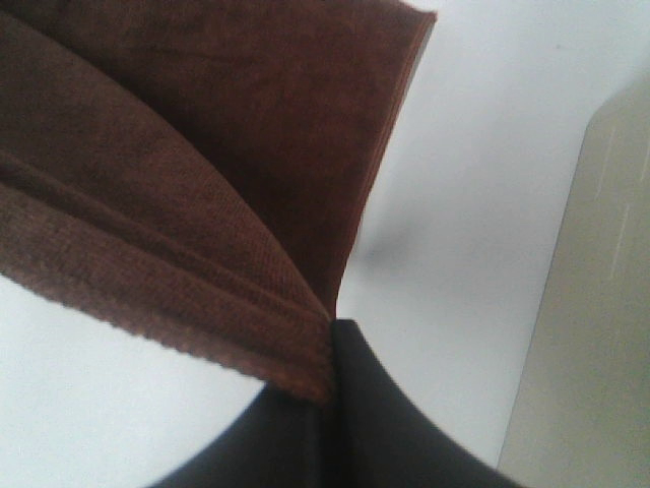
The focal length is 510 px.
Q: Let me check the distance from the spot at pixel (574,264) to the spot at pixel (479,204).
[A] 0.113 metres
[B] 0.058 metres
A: B
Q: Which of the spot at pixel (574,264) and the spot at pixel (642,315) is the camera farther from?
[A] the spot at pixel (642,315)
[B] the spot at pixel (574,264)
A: B
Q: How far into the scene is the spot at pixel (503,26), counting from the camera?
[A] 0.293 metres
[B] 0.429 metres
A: A
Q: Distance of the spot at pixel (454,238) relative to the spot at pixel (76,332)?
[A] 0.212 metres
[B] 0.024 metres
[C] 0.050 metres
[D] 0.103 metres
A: A
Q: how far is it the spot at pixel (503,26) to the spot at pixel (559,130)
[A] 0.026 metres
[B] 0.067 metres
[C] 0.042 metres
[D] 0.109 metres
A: B
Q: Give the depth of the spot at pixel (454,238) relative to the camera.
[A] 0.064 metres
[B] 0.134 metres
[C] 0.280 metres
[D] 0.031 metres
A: C
